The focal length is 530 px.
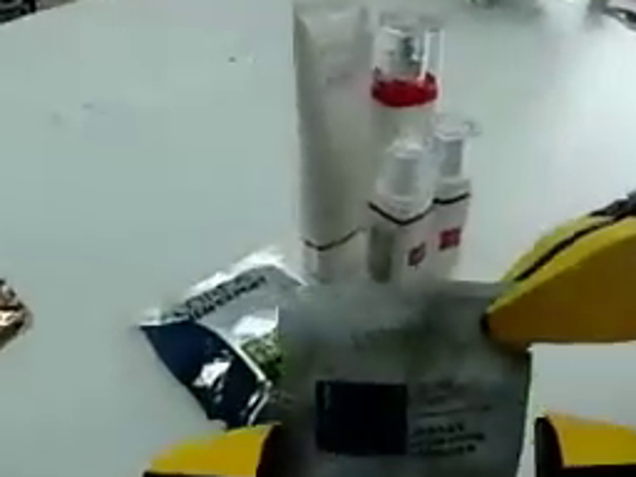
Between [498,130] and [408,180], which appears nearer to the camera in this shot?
[408,180]

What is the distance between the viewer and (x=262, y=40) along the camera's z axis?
732mm

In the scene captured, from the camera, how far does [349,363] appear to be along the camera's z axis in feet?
0.420

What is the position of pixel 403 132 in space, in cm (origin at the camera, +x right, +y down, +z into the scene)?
(5.1, -6.3, 30.8)

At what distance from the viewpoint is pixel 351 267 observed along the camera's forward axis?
1.147 feet

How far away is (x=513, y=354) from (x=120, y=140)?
473 mm

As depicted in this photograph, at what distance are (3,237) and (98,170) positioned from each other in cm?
11.6

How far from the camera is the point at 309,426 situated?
12.6 centimetres

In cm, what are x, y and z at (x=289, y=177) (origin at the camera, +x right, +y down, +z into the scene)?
(-2.5, -5.3, 45.7)

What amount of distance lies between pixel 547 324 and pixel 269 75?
1.873 feet

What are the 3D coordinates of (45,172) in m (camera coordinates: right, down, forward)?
(-0.267, -0.057, 0.461)

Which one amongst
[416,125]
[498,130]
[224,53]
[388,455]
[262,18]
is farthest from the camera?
[262,18]

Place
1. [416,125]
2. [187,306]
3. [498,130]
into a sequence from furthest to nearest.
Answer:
[498,130], [187,306], [416,125]

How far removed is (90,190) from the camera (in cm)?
44.0

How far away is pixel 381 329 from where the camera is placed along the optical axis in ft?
0.422

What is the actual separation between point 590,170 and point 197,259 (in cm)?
37.9

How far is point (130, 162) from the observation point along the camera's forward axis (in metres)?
0.473

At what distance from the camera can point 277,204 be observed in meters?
0.425

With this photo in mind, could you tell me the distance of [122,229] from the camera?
0.399 meters

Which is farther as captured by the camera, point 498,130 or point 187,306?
point 498,130

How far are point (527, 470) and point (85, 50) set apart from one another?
780 millimetres

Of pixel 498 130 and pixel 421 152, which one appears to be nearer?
pixel 421 152

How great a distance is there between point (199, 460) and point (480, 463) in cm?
7.3
